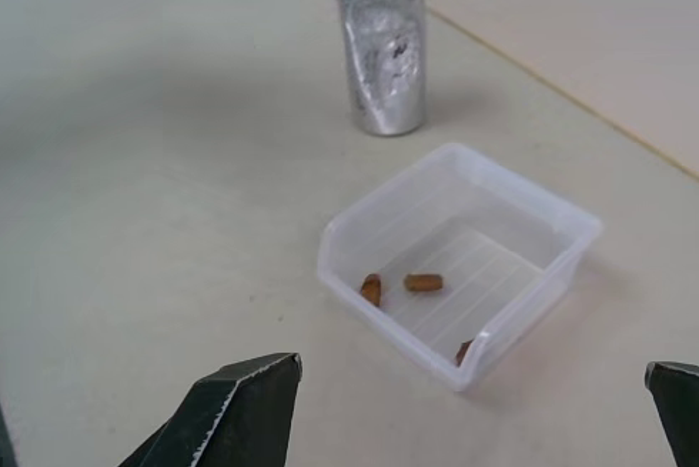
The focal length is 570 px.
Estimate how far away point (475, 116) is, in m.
0.391
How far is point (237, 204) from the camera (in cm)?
33.9
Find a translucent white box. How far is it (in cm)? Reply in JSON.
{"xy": [460, 219], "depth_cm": 33.2}
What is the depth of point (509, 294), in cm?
29.6
